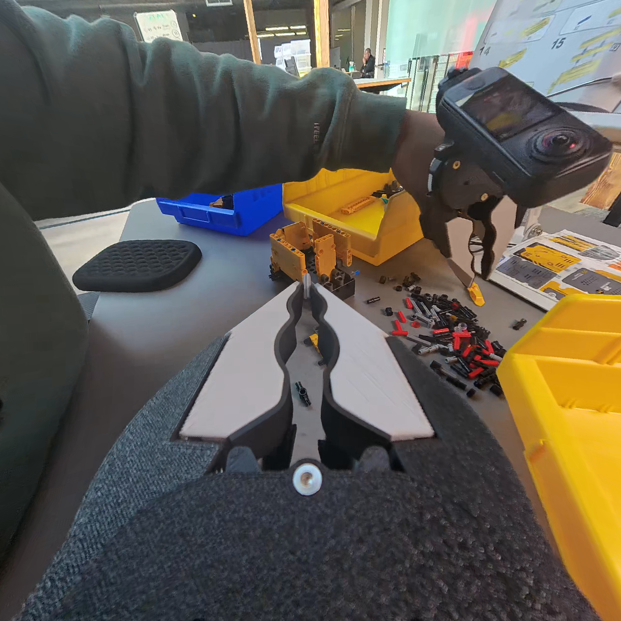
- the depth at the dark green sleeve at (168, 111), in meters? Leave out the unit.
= 0.230
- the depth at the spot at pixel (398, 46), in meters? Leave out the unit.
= 4.499
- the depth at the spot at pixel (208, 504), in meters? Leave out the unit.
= 0.048
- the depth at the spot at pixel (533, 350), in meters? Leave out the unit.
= 0.183
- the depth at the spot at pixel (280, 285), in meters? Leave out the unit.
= 0.361
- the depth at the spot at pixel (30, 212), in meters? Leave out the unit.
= 0.238
